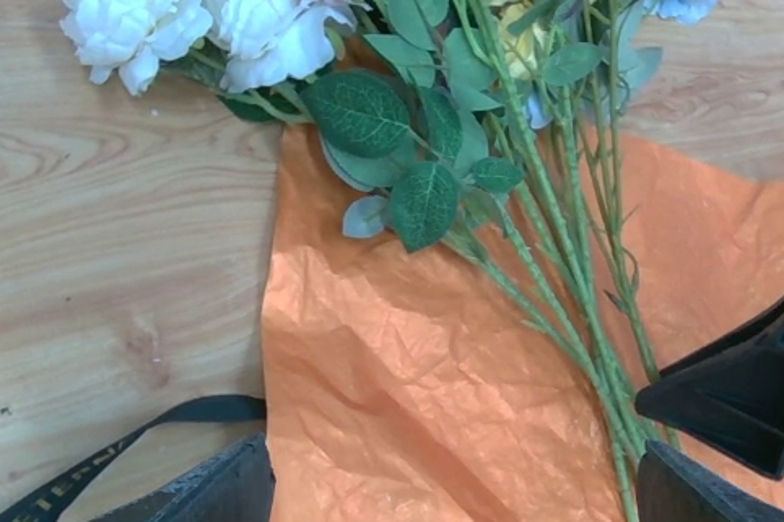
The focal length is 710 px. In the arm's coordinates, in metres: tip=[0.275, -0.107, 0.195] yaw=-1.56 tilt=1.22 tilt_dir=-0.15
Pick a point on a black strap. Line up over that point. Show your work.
Black strap: pixel (28, 519)
Where the gripper would land: (295, 510)
Gap right in the image: about -0.096 m
Gap up in the image: about -0.007 m
Image right, in the arm's axes = (cos(yaw), sin(yaw)) = (cos(-1.56), sin(-1.56)) = (0.011, -1.000)
Image up, in the arm's axes = (-sin(yaw), cos(yaw)) = (1.000, 0.011)
Move = gap right * image right + gap up * image up = -0.096 * (0.011, -1.000) + (-0.007) * (1.000, 0.011) = (-0.008, 0.096) m
New position = tip + move = (0.275, -0.107) + (-0.008, 0.096) = (0.267, -0.011) m
Length of the move = sqrt((-0.008)^2 + 0.096^2) = 0.096 m
Already lined up (within 0.02 m)? 0.096 >= 0.02, so no
